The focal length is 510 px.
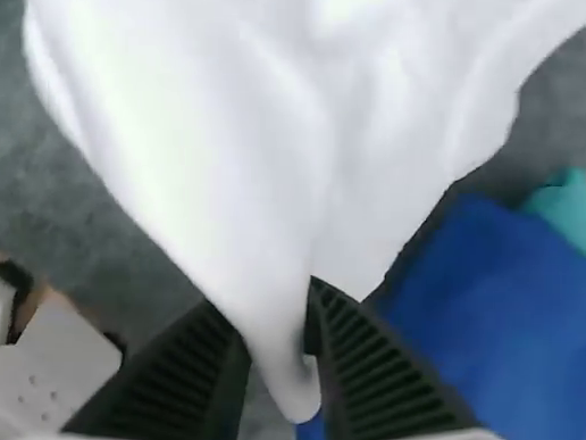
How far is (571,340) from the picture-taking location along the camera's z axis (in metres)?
0.252

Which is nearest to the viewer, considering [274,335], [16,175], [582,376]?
[274,335]

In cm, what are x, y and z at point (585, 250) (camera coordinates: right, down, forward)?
(14.9, 1.6, 25.4)

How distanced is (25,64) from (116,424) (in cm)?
17.5

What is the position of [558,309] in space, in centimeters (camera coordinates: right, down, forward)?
(12.9, 4.4, 24.5)

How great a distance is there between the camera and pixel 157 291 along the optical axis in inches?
9.74

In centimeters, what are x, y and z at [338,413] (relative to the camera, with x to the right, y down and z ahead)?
(0.8, 3.3, 8.9)

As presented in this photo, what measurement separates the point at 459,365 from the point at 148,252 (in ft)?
0.501

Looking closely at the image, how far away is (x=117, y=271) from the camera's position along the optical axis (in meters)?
0.240

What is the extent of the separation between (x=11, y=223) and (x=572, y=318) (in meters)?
0.263

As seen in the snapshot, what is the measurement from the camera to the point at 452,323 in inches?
9.07

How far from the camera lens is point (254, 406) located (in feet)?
0.909

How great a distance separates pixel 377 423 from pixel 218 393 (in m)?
0.029

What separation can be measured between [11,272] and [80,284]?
0.028 meters

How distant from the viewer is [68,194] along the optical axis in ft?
0.745

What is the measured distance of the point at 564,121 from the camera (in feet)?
0.851

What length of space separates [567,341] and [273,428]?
15.9 cm

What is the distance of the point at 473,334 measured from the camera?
23.4cm

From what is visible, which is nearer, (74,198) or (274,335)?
(274,335)

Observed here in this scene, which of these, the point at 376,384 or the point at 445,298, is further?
the point at 445,298

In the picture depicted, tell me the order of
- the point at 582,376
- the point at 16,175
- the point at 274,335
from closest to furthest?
1. the point at 274,335
2. the point at 16,175
3. the point at 582,376

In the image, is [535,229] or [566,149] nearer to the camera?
[535,229]

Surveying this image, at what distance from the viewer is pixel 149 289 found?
246 mm
